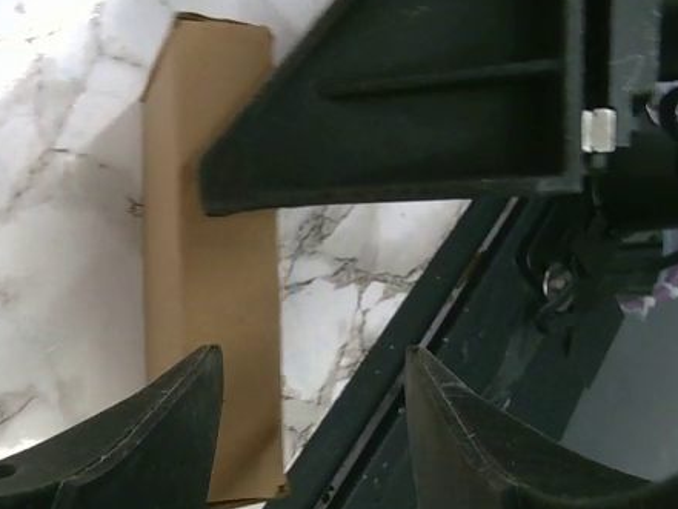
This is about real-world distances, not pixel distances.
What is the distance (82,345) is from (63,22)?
11.5cm

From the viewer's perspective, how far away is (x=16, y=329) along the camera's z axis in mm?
203

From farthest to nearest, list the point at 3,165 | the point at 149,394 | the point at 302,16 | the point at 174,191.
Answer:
the point at 302,16, the point at 3,165, the point at 174,191, the point at 149,394

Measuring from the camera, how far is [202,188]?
13.4 centimetres

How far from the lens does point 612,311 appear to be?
416mm

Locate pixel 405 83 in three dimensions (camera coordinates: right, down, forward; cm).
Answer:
(1.3, -3.4, 12.4)

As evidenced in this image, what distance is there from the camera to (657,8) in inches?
4.98

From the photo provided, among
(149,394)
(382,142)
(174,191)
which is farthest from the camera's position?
(174,191)

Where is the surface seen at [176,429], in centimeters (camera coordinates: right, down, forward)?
(-2.7, 2.9, 9.9)

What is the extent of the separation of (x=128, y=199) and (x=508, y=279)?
0.22m

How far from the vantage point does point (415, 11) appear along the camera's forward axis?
124 millimetres

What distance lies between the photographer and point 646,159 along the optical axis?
0.36 meters

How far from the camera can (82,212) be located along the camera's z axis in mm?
217

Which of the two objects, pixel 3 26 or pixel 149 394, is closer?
pixel 149 394

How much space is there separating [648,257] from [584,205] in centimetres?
8.0

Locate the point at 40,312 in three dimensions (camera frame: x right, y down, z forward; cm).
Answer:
(-10.4, 2.0, 20.8)

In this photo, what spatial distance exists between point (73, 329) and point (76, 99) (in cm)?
8.3

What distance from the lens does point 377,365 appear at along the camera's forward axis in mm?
298

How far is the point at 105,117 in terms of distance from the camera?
0.22 m

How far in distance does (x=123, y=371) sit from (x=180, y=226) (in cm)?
9.9

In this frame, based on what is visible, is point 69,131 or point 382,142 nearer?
point 382,142

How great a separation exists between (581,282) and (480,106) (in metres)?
0.29

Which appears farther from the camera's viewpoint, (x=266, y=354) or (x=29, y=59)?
(x=29, y=59)
